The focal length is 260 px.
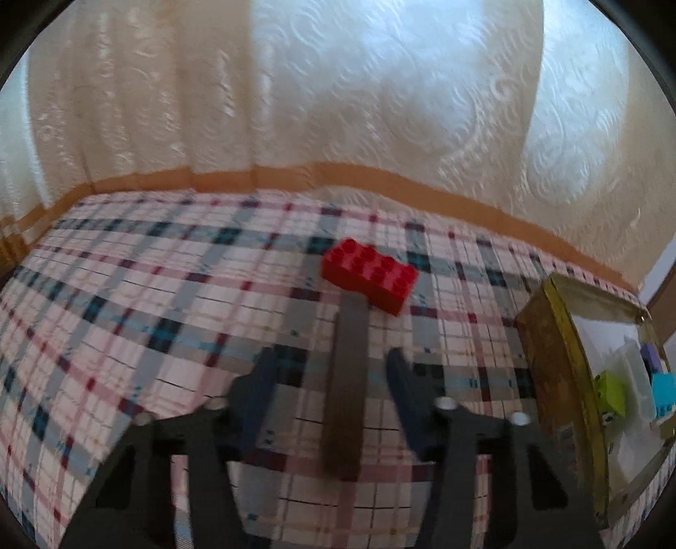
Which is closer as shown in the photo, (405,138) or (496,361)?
(496,361)

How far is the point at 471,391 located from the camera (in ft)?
0.441

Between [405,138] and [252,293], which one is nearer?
[252,293]

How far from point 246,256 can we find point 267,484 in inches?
6.34

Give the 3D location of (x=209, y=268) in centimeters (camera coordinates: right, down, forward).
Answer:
(-9.3, -1.6, 18.3)

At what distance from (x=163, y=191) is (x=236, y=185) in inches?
4.33

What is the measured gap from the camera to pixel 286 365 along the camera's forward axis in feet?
0.454

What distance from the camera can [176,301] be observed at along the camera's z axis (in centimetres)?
15.9

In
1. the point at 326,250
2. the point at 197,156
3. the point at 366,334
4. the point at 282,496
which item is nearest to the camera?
the point at 282,496

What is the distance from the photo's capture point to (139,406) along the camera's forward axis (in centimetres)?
10.5

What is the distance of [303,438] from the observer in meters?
0.111

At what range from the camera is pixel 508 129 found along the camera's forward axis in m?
0.166

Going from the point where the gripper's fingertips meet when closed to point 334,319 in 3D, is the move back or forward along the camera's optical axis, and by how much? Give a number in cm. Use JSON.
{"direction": "forward", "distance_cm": 3.3}

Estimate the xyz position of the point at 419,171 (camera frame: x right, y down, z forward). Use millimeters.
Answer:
(92, -122, 238)

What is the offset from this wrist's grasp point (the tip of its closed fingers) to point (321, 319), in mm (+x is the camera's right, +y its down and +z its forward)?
(-6, -16, 32)

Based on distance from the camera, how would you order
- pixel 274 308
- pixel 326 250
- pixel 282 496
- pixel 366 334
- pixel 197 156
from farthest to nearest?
pixel 197 156 → pixel 326 250 → pixel 274 308 → pixel 366 334 → pixel 282 496

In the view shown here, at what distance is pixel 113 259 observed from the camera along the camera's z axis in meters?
0.179

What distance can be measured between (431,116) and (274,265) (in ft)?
0.655

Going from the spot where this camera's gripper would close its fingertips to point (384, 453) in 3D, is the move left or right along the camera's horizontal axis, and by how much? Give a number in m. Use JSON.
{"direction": "right", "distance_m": 0.027}

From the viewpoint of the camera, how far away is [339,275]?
0.583 ft

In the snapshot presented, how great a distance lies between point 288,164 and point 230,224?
0.086 m

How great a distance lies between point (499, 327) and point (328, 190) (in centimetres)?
21.7

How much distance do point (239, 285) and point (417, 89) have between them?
0.768 ft

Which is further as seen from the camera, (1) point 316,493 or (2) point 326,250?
(2) point 326,250

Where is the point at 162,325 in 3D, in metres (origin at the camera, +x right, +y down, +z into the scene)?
(-0.112, 0.024, 0.144)

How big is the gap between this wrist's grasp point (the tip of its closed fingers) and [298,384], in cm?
2.4

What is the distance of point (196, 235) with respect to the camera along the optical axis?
0.690 feet
